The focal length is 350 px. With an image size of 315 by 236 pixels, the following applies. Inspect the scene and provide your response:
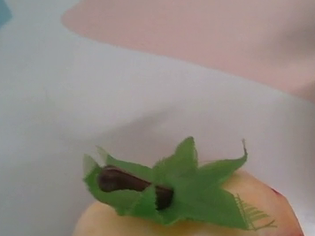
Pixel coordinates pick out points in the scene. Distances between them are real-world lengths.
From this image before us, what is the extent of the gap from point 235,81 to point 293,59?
2.1cm

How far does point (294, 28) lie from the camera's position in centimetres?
11.8

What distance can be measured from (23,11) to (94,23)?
2.3 cm

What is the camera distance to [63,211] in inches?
4.44

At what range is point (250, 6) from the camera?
118 mm

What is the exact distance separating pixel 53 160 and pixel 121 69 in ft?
0.122

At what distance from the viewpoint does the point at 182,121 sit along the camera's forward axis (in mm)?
116

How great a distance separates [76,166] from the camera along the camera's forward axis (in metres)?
0.114

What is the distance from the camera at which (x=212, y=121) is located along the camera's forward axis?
0.116 meters

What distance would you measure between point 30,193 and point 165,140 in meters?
0.047

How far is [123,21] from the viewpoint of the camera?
4.61 inches

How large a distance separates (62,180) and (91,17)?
0.179 feet

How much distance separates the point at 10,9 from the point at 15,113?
0.034 metres

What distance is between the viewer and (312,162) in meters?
0.116

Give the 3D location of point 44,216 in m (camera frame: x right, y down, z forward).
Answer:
(-0.037, 0.032, 0.112)

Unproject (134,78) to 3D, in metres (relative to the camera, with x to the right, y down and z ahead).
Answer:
(-0.008, -0.013, 0.116)

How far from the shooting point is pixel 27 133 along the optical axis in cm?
11.4

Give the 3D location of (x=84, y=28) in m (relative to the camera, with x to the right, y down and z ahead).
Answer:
(-0.024, -0.029, 0.117)
